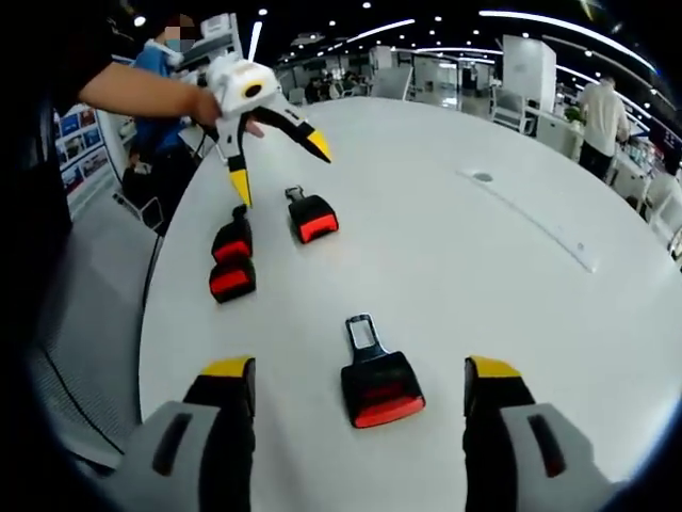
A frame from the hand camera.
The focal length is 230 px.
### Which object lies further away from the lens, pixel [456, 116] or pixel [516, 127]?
pixel [516, 127]

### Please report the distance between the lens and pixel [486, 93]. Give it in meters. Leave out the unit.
3.253

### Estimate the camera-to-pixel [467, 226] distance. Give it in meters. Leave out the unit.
0.253

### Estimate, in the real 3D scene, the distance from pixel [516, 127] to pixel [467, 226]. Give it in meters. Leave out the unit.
2.782

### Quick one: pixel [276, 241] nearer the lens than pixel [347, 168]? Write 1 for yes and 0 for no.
1

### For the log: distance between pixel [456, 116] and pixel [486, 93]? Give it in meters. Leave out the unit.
4.775

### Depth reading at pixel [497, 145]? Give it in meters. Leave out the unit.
0.472

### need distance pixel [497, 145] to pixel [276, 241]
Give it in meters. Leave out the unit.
0.622

